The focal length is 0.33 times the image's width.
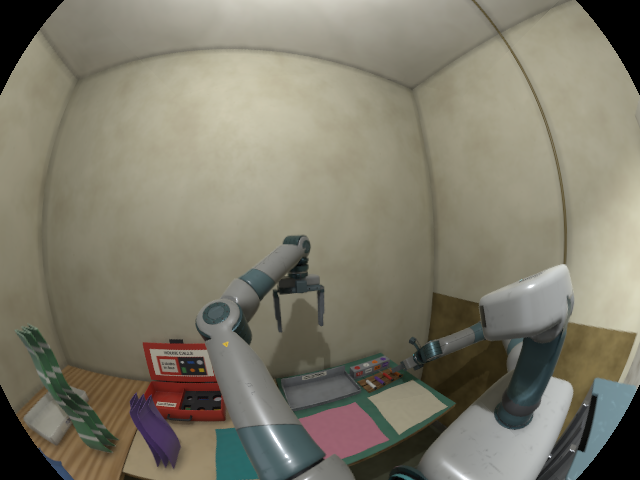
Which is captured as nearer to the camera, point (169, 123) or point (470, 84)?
point (169, 123)

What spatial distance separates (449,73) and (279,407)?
1.712m

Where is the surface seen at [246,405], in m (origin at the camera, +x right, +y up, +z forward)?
(-0.099, -0.223, 0.212)

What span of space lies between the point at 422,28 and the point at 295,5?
0.669m

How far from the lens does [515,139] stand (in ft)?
2.067

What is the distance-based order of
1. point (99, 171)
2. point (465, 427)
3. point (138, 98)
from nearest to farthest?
1. point (465, 427)
2. point (99, 171)
3. point (138, 98)

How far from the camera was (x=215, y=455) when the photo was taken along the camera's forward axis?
0.368 metres

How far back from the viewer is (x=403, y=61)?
933 millimetres

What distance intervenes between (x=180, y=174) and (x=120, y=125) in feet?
1.675

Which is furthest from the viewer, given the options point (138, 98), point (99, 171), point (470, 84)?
point (470, 84)

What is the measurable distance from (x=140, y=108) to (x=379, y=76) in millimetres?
1480

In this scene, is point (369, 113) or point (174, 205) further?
point (369, 113)

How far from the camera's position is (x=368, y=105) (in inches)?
42.47

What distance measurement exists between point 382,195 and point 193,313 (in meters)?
1.106

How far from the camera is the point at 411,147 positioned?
118.9 cm

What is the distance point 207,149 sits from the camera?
79.0cm

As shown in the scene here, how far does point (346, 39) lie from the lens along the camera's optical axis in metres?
0.798

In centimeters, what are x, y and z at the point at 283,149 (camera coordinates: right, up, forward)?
(-16.9, 42.0, 91.1)

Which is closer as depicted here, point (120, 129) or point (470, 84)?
point (120, 129)

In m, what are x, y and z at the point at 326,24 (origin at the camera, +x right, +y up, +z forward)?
(0.034, 1.114, 0.686)

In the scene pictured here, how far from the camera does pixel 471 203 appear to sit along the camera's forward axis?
0.959 m

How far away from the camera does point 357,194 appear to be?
104.4 centimetres

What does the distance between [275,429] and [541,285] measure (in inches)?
13.24
